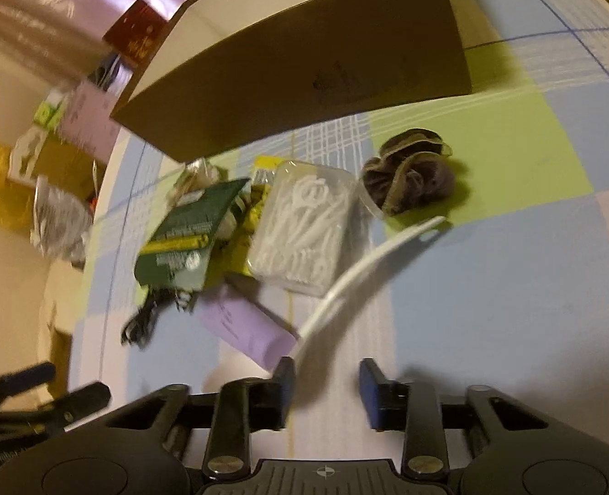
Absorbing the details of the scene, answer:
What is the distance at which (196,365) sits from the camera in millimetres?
281

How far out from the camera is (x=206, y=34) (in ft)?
1.434

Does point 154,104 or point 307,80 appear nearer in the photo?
point 307,80

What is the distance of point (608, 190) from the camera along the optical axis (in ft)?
0.506

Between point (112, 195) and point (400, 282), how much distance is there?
0.504 meters

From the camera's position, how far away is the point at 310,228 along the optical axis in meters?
0.226

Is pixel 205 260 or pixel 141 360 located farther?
pixel 141 360

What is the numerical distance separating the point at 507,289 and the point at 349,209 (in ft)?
0.376

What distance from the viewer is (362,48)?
21.7 centimetres

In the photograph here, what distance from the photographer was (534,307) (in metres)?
0.162

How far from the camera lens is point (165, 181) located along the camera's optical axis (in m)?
0.424

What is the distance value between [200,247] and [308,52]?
0.165 metres

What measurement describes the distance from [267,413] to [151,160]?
1.569ft

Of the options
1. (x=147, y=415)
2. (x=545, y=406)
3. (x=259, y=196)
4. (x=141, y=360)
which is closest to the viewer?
(x=147, y=415)

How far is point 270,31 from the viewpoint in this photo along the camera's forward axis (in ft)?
0.693

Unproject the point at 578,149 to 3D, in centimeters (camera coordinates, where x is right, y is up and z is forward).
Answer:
(18.7, 7.6, 17.4)

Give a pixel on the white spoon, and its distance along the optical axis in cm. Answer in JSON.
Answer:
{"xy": [349, 276], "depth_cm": 21.8}

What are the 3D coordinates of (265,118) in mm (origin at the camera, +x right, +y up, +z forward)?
(-38, 125, 313)
